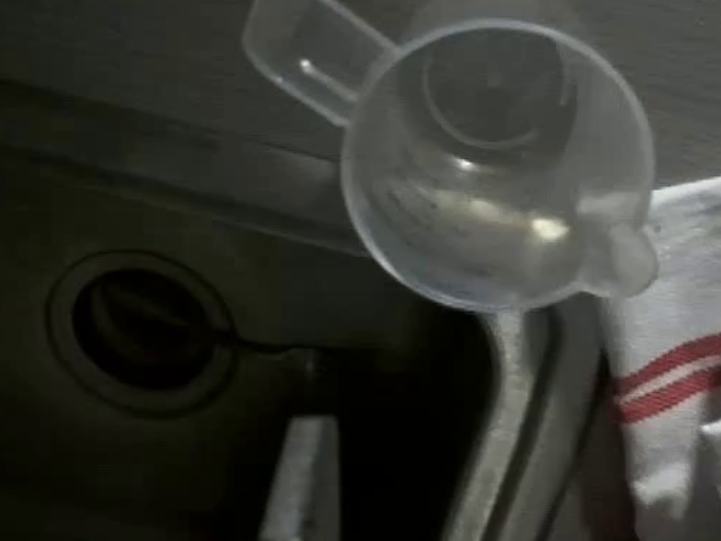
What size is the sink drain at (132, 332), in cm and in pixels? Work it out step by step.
True size ≈ 11.5 cm
Opposite edges: (49, 332), (231, 332)
Size in the image = 231 - 49 = 182 px
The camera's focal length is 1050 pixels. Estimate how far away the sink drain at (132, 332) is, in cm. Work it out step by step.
Distance = focal length * true size / size in the image = 1050 * 11.5 / 182 = 66.3 cm
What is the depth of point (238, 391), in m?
0.650
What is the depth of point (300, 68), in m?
0.271
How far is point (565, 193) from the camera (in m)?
0.366
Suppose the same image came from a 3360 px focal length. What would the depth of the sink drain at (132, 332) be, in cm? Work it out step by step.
Distance = focal length * true size / size in the image = 3360 * 11.5 / 182 = 212.3 cm
